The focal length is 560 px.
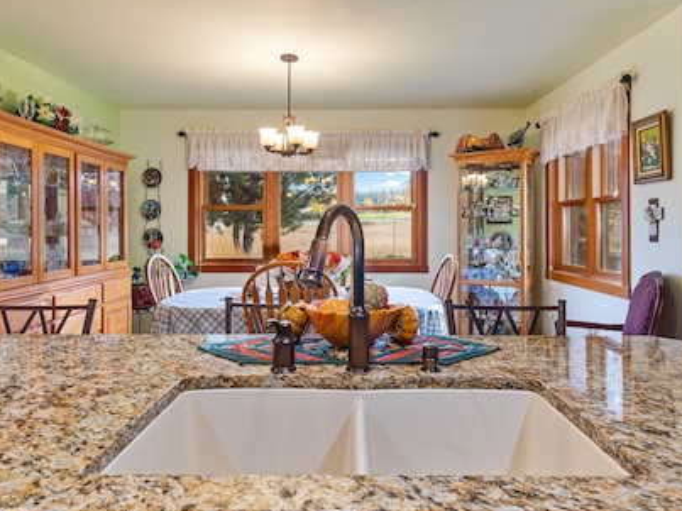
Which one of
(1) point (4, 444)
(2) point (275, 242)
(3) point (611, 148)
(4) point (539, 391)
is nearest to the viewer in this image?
(1) point (4, 444)

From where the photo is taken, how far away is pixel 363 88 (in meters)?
4.51

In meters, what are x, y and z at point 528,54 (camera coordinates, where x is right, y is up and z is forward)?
(1.24, 1.32, 3.69)

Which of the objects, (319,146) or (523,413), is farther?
(319,146)

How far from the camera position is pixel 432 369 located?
45.6 inches

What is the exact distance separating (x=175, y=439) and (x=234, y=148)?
4.47 m

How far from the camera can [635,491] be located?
0.61 meters

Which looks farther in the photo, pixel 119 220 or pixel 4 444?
pixel 119 220

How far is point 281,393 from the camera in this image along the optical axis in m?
1.11

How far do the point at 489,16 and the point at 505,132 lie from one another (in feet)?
7.74

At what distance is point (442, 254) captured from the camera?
5.31 meters

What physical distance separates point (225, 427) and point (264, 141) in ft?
10.2

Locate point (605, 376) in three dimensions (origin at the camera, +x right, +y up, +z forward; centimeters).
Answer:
(53, -24, 112)

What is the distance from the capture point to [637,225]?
11.0ft

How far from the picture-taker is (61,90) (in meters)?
4.36

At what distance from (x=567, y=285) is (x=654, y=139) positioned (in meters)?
1.54

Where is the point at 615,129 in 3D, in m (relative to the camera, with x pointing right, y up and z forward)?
(1.70, 0.78, 3.47)

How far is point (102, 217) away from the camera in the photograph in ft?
14.1

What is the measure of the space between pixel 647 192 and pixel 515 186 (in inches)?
60.2

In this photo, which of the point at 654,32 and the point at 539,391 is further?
the point at 654,32

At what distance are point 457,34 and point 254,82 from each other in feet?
5.52

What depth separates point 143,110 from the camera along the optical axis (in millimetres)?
5357

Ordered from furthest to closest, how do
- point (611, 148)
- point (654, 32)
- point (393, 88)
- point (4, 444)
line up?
point (393, 88)
point (611, 148)
point (654, 32)
point (4, 444)
